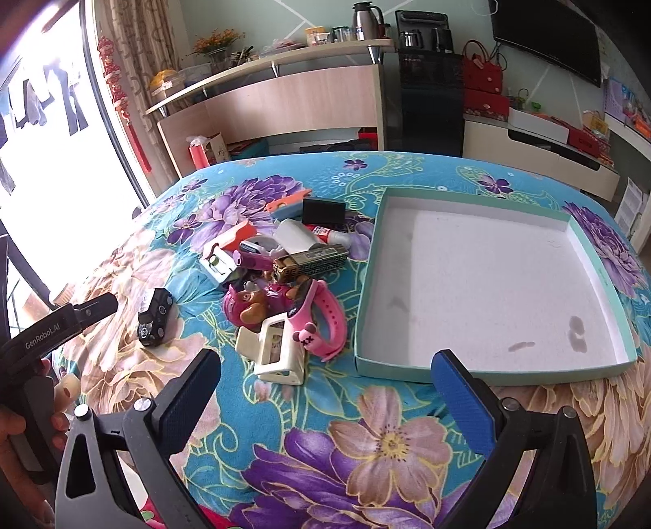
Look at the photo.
Would you say the cream holder at (277, 354) or the pink watch at (322, 315) is farther from the camera? -> the pink watch
Is the gold lighter at (311, 263) further away from the camera than the wooden counter at (285, 106)? (yes/no) -> no
What's the camera depth reading for the spot at pixel (139, 221)? -> 421 mm
I'm wondering how far the spot at pixel (199, 401) is from the black cabinet at (431, 110). -> 1379 mm
Please report the distance between the lens and the spot at pixel (199, 401). -> 82 mm
i need the depth for the black cabinet at (431, 110) -> 950 mm
